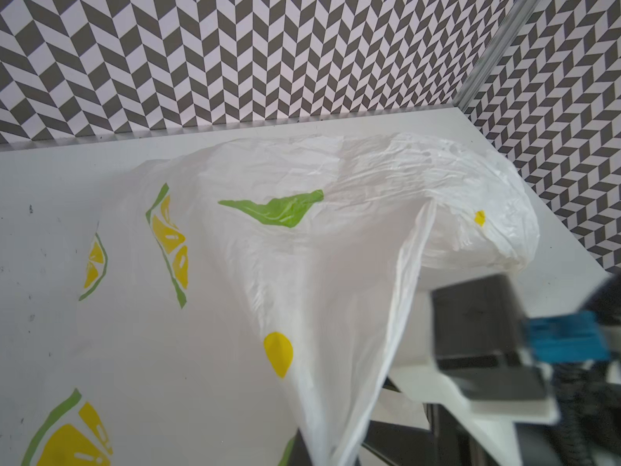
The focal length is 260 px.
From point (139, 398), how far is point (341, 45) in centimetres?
56.6

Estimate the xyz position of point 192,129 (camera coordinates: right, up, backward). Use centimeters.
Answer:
(-20.5, 16.6, -45.9)

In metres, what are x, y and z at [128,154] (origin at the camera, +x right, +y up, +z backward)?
(-0.274, 0.108, -0.395)

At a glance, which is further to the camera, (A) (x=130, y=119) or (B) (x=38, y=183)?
(A) (x=130, y=119)

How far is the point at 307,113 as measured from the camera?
55.6 centimetres

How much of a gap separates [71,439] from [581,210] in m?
0.902

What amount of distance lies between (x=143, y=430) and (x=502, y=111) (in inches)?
36.43

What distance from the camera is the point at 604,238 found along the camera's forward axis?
0.537 metres

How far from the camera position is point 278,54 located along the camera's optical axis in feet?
1.455

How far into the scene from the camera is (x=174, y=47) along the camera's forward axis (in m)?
0.374

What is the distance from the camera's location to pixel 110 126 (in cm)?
40.7

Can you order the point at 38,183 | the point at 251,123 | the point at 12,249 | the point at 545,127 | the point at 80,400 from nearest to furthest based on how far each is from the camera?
1. the point at 80,400
2. the point at 12,249
3. the point at 38,183
4. the point at 251,123
5. the point at 545,127

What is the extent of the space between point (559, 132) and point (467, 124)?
19.1 centimetres

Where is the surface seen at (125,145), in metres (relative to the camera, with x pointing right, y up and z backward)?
(-0.282, 0.123, -0.400)

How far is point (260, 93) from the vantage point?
478 mm

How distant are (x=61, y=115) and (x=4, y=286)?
23.2cm

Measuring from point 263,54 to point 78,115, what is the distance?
28.5 cm

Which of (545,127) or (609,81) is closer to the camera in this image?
(609,81)

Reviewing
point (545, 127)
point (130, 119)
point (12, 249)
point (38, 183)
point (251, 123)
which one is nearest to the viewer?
point (12, 249)

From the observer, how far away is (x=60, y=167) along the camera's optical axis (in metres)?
0.360

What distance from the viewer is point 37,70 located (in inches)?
13.07

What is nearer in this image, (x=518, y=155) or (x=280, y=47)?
(x=280, y=47)

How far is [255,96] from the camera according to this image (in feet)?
1.570
